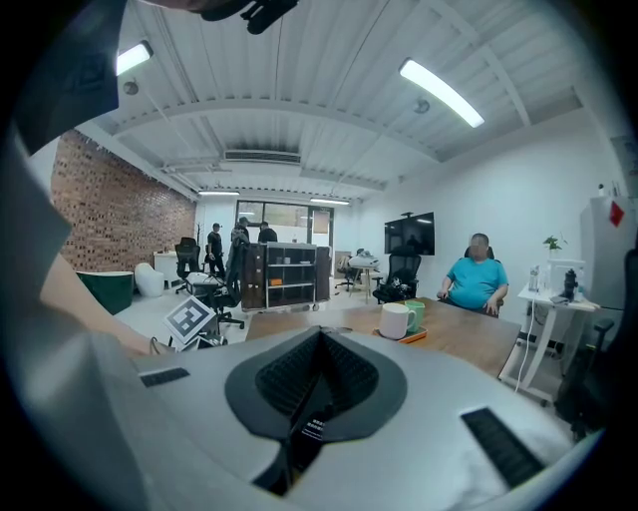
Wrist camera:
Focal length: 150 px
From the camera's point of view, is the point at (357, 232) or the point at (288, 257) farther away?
the point at (357, 232)
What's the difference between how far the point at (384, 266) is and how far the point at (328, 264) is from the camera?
4.0 ft
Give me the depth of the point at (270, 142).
7.5 ft
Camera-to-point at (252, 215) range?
13.5 ft
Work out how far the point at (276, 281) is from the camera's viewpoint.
6.7 ft
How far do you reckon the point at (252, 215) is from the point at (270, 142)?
7.5 ft
